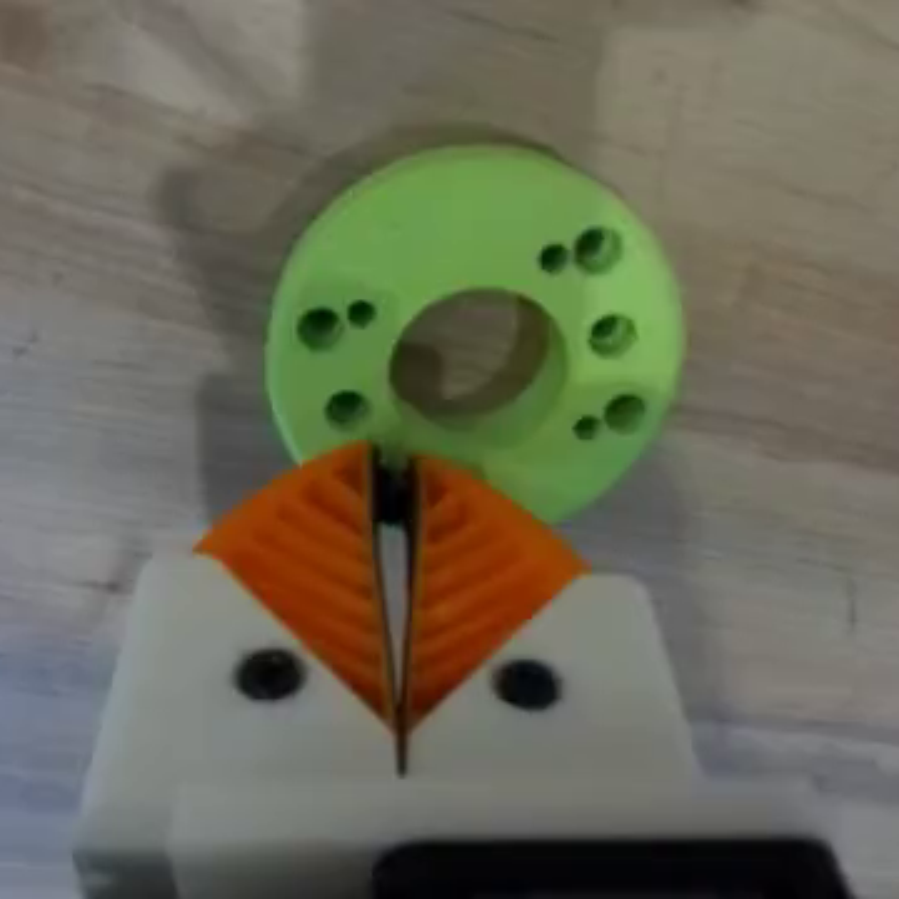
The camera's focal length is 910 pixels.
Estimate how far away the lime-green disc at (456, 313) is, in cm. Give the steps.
Physical size ≈ 9.0 cm
Edge pixels: (283, 272), (679, 368)
Size in the image = √((679 - 283)² + (368 - 272)²) = 407 px
Distance from the camera = focal length · physical size / size in the image = 910 · 9.0 / 407 = 20.1 cm
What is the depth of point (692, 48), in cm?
19.0
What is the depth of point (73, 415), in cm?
21.2
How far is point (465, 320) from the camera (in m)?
0.207
